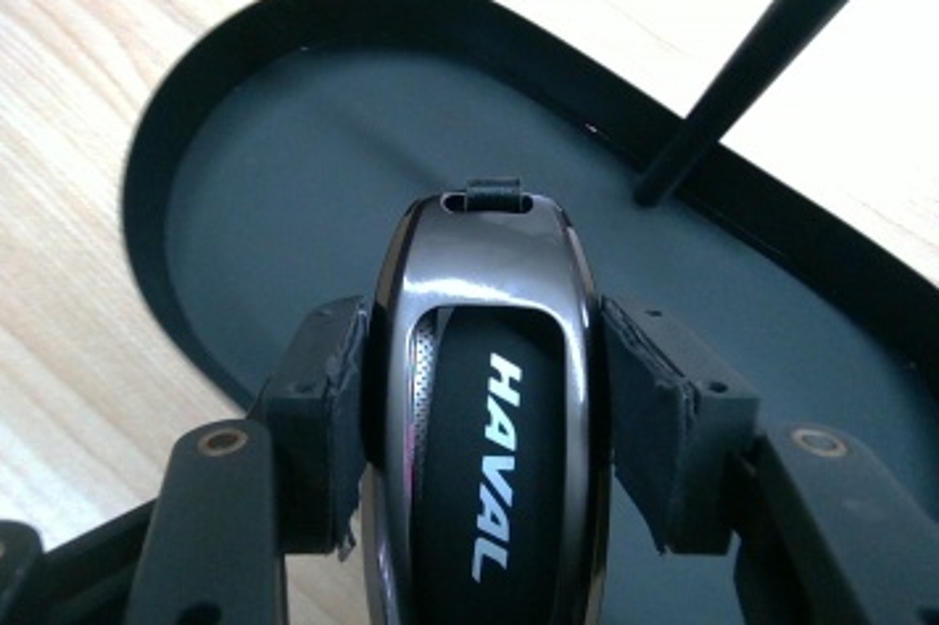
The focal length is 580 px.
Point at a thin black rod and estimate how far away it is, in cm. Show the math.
Location: (731, 90)
Opposite edges: (719, 74), (752, 104)
Apparent span = sqrt((752 - 719)^2 + (104 - 74)^2) = 45 px
Actual span ≈ 1.1 cm
Distance from the camera = focal length * actual span / apparent span = 580 * 1.1 / 45 = 14.2 cm
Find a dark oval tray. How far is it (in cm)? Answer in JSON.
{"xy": [275, 164], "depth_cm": 21.0}
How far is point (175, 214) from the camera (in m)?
0.20
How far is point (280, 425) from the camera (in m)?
0.07
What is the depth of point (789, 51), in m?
0.13
